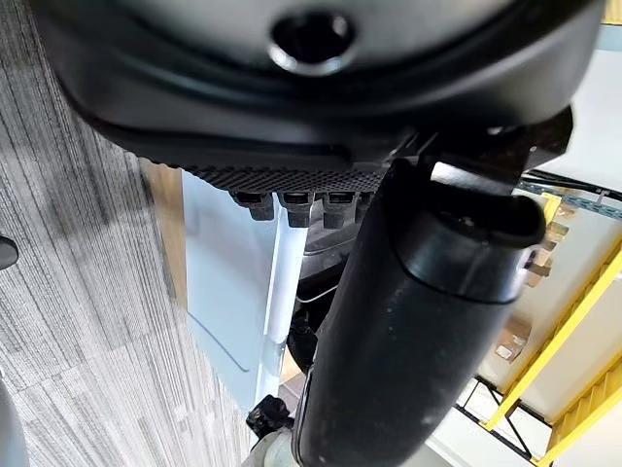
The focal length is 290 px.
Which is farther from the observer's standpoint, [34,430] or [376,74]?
[34,430]

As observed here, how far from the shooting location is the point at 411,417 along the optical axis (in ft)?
0.227

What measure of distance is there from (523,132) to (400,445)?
76mm

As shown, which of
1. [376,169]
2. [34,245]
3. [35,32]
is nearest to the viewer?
[376,169]

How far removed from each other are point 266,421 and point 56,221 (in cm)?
51.3

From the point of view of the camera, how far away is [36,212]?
485 mm

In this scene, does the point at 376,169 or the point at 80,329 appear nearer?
the point at 376,169

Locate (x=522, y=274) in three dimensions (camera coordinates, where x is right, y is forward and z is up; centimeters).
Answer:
(3.6, 5.5, -0.5)

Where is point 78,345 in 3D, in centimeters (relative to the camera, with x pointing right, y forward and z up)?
(-53.0, 63.4, -21.6)

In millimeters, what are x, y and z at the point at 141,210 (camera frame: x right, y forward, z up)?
(-376, 605, 70)

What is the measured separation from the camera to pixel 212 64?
0.145 feet

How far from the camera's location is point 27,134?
0.437 m

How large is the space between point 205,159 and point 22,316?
0.721 meters

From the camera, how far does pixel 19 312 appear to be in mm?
526

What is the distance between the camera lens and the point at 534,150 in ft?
0.195

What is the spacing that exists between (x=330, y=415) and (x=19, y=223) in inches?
25.25

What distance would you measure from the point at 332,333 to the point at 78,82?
6.7 cm

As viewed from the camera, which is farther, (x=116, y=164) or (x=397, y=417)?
(x=116, y=164)

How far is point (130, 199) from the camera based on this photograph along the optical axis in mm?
581

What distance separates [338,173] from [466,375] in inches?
2.10

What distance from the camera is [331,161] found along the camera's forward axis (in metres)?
0.061

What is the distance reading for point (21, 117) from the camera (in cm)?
42.5

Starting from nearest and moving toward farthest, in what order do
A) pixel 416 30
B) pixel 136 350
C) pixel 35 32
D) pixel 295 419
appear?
pixel 416 30 < pixel 295 419 < pixel 35 32 < pixel 136 350
